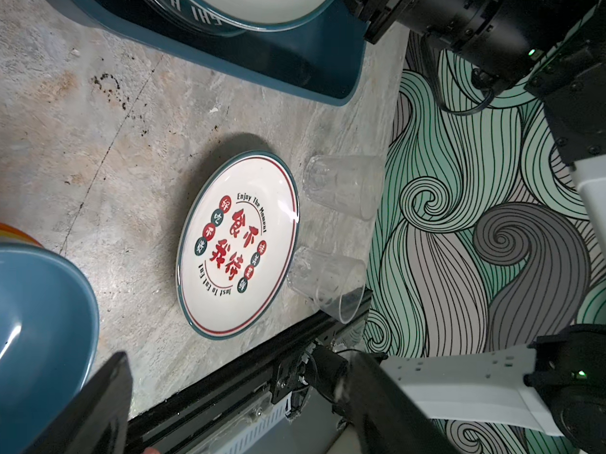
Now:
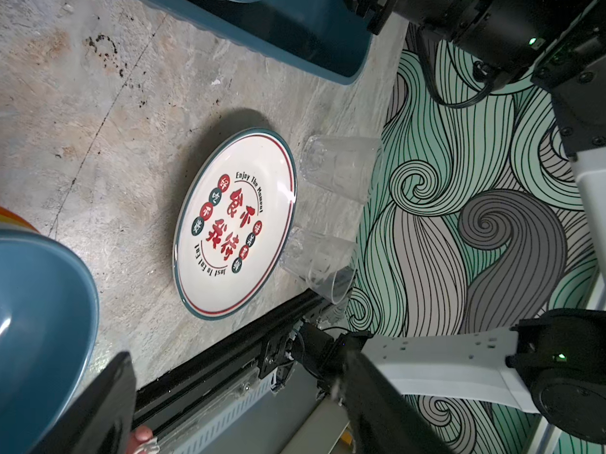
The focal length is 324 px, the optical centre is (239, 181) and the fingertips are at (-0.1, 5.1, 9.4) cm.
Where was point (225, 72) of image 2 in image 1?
[223, 100]
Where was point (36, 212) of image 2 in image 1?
[47, 235]
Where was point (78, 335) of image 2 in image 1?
[81, 345]
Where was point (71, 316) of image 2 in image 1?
[74, 327]
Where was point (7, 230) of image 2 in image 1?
[17, 243]
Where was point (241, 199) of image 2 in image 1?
[243, 220]
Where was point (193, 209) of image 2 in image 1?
[195, 230]
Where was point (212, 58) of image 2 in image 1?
[209, 88]
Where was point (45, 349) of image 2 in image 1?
[51, 359]
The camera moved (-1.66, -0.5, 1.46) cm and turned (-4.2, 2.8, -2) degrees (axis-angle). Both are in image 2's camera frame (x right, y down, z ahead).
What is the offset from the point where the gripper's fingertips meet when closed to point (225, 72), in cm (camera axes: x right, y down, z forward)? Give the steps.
In image 1: (223, 100)
Lens distortion: small, but non-square pixels can throw off triangulation
Depth by eye ≈ 30.5 cm
Right of the camera ≈ -1.3 cm
Down from the camera ≈ -9.6 cm
Offset = (right, down, depth) − fingertips = (-1.3, -9.6, 30.5) − (-0.1, 5.1, 9.4) = (-1.2, -14.7, 21.1) cm
Is that point where the fingertips would close? no
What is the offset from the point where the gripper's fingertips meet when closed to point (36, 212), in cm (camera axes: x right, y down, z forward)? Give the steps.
In image 1: (47, 235)
Lens distortion: small
Without the rotation = (47, 235) rotated by (4.2, -2.8, 2) degrees = (25, 205)
Disparity in x = 25 − 36 = -11 px
Pixels from centre = 25 − 239 = -214 px
Depth = (focal length × move right − pixels from centre × move ahead) ÷ disparity = (324 × (-1.66) − (-214) × 1.46) ÷ (-11) = (-537.84 − (-312.44)) ÷ (-11) = -225.4 ÷ (-11) = 20.5 cm
Right of the camera ≈ -12.9 cm
Down from the camera ≈ 1.8 cm
Offset = (right, down, depth) − fingertips = (-12.9, 1.8, 20.5) − (-0.1, 5.1, 9.4) = (-12.8, -3.3, 11.1) cm
Is that point where the fingertips would close? no
